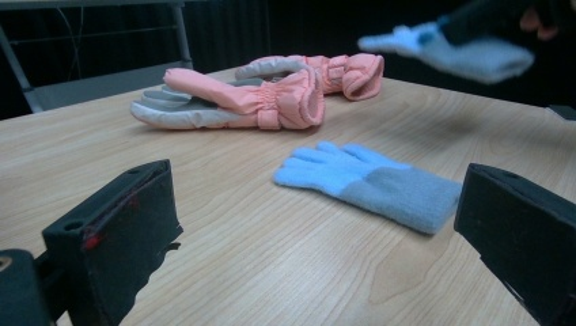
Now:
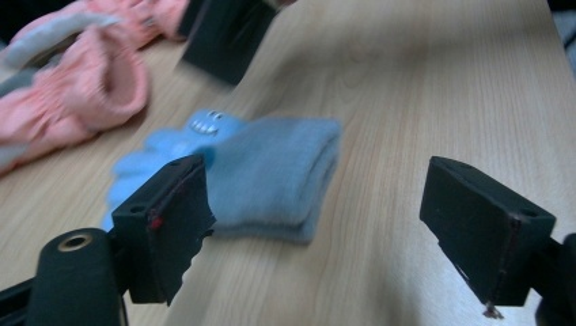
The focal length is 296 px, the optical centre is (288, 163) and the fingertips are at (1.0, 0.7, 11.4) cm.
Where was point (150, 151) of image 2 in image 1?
[320, 150]
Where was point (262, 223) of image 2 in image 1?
[395, 216]
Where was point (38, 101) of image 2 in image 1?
[263, 94]
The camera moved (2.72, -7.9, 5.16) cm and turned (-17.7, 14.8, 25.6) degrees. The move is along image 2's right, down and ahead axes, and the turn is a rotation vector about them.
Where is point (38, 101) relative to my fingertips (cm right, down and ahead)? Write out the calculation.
In image 1: (263, 94)
Lens distortion: small
Corrected for the turn = (263, 94) rotated by (17.7, -14.8, -25.6) degrees = (119, 21)
Shift in x = 119 - 38 = 81 px
Pixels from centre = 119 - 288 = -169 px
Depth = (focal length * move right - pixels from centre * move ahead) / shift = (296 * 2.72 - (-169) * 5.16) / 81 = (805.12 - (-872.04)) / 81 = 1677.16 / 81 = 20.7 cm
Right of the camera: about -17.7 cm
Down from the camera: about -4.4 cm
From the fingertips = (right, down, depth) - fingertips = (-17.7, -4.4, 20.7) - (1.0, 0.7, 11.4) = (-18.7, -5.1, 9.3) cm
Would the fingertips close on that exact spot? no
